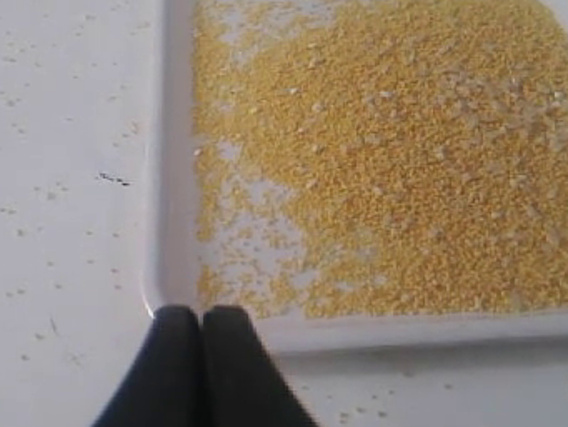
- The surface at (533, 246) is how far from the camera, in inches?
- Around 11.5 in
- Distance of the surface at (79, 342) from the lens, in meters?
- Around 0.274 m
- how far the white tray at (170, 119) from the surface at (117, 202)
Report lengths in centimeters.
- Around 4.7 cm
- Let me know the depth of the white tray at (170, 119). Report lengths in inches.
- Around 13.4 in
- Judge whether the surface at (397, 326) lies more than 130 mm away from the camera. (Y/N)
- Y
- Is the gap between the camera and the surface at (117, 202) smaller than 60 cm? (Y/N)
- Y
